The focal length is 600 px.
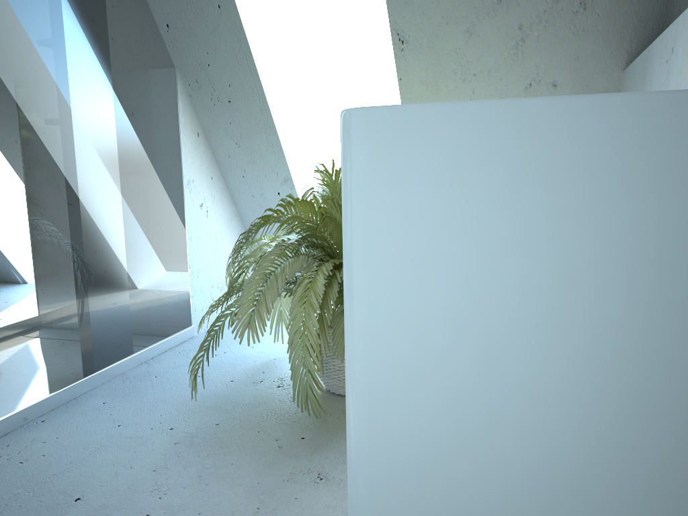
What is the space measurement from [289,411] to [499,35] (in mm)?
1713

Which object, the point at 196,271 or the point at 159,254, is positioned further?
the point at 196,271

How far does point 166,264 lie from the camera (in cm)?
288

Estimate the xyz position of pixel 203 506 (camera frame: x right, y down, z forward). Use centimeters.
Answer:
(-37, 65, 156)

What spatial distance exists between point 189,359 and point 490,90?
183 cm

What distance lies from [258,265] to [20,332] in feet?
2.84

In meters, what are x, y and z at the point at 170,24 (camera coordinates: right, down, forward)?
(-0.80, -1.08, 2.75)

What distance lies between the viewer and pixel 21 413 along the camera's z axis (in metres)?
2.07

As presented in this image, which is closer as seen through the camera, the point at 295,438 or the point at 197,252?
the point at 295,438

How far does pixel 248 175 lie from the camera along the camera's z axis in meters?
3.33

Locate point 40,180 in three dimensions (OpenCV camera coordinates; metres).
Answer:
(-1.08, -0.28, 2.13)

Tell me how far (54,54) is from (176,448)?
1.47m

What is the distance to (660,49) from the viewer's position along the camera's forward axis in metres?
1.71

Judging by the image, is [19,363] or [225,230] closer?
[19,363]

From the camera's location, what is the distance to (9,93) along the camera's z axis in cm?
200

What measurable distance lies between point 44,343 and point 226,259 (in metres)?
1.37

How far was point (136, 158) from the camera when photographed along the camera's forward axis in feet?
8.67

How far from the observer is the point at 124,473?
68.4 inches

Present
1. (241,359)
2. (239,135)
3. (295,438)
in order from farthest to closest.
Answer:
1. (239,135)
2. (241,359)
3. (295,438)

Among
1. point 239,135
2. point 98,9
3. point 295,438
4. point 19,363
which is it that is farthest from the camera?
point 239,135

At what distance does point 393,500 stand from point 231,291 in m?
1.96

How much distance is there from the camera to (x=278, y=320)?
2.79m

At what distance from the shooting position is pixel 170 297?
293cm
